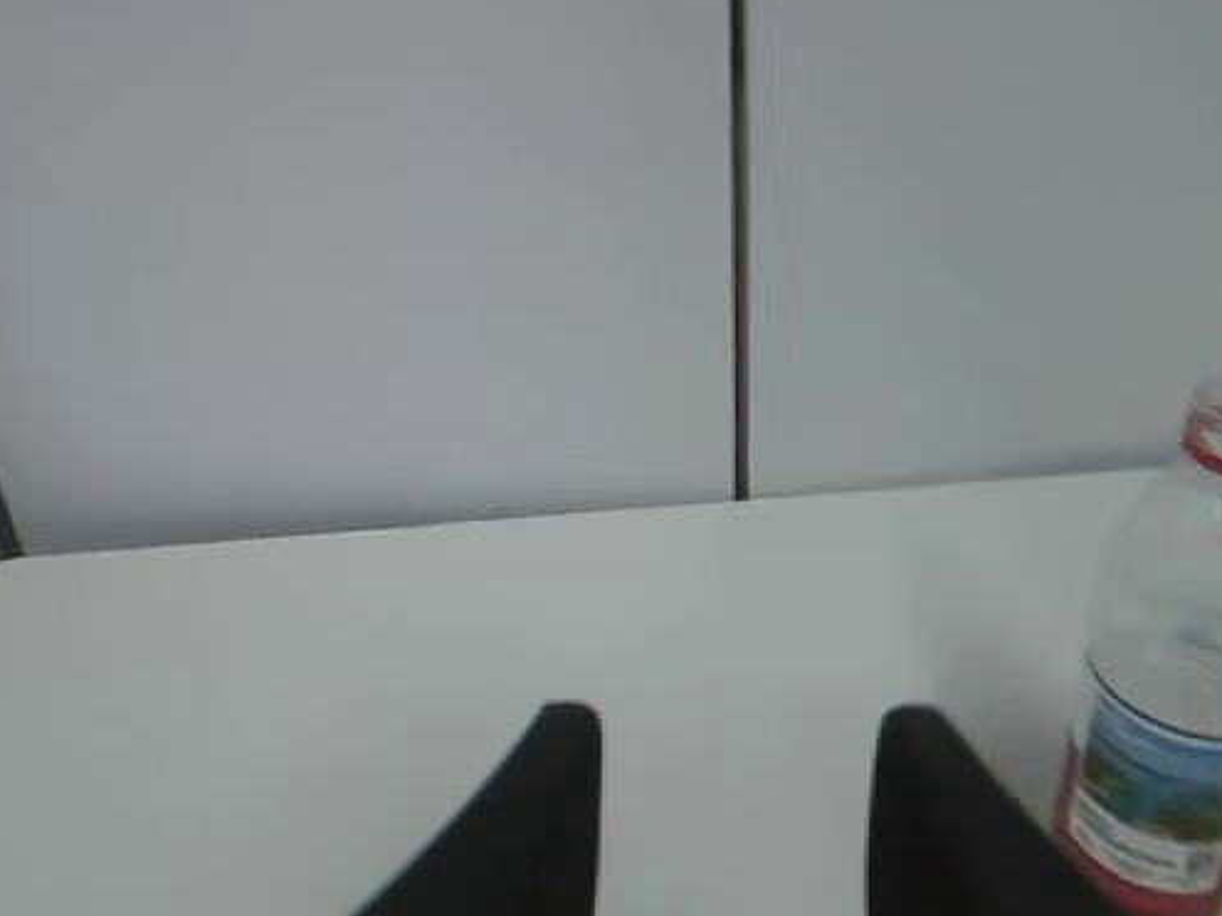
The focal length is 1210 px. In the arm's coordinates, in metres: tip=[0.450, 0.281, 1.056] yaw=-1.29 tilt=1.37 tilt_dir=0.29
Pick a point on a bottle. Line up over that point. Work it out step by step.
Bottle: pixel (1178, 680)
Spot straight below the gripper: below the picture
Error right in the picture ≈ 0.125 m
Error up in the picture ≈ 0.186 m
Picture right, in the arm's axes = (cos(yaw), sin(yaw)) = (cos(-1.29), sin(-1.29)) = (0.277, -0.961)
Picture up, in the arm's axes = (-sin(yaw), cos(yaw)) = (0.961, 0.277)
Move = error right × picture right + error up × picture up = 0.125 × (0.277, -0.961) + 0.186 × (0.961, 0.277) = (0.213, -0.069) m
Target = tip + move = (0.450, 0.281) + (0.213, -0.069) = (0.663, 0.212) m
Length of the move = √(0.213² + (-0.069)²) = 0.224 m
Lined up before the move (within 0.02 m)? 0.224 ≥ 0.02, so no
